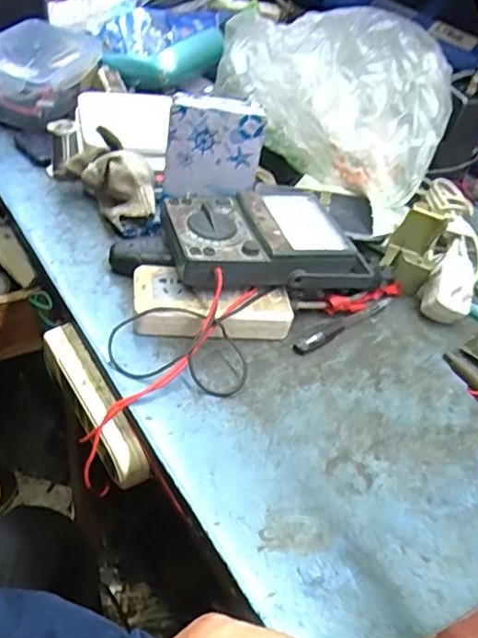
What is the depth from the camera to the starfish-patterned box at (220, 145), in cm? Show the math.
Edges: (213, 95), (213, 196)
True span across the view ≈ 10.5 cm
Span in pixels = 196 - 95 = 101 px
Focal length ≈ 570 px
Depth = focal length · true span / span in pixels = 570 · 10.5 / 101 = 59.3 cm
